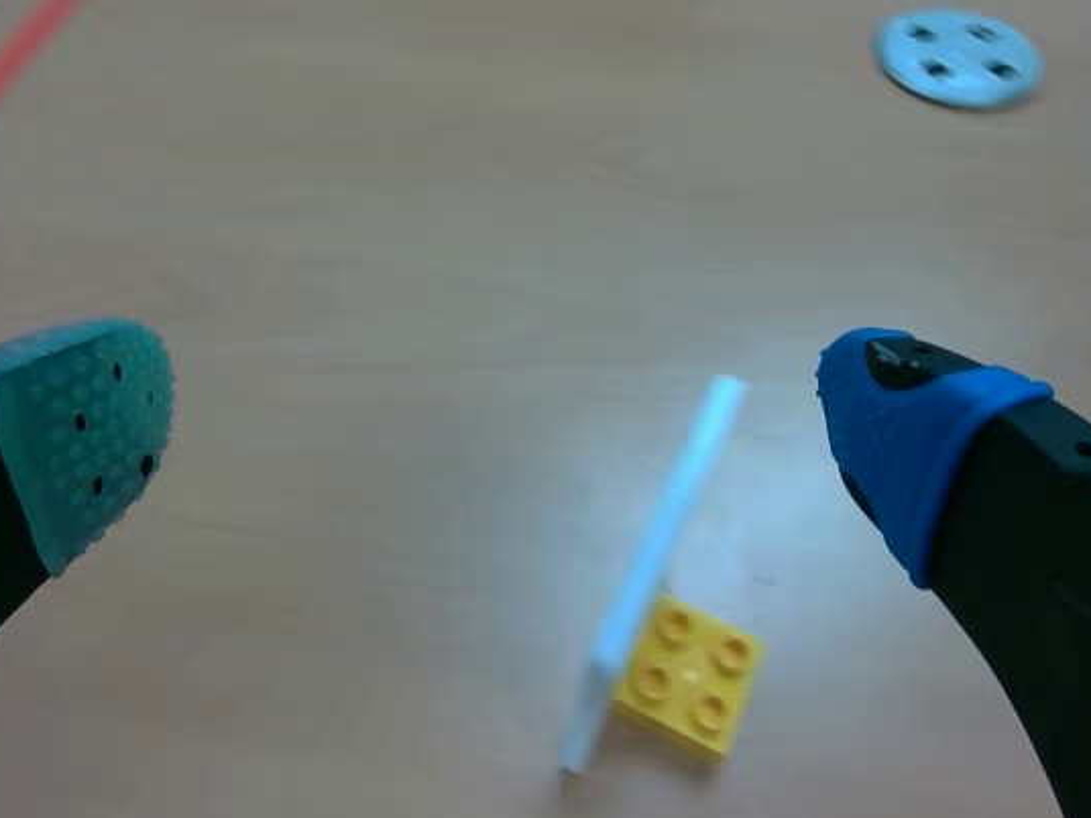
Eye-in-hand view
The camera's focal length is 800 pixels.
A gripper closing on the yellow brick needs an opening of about 33 mm.
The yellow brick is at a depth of 222 mm.
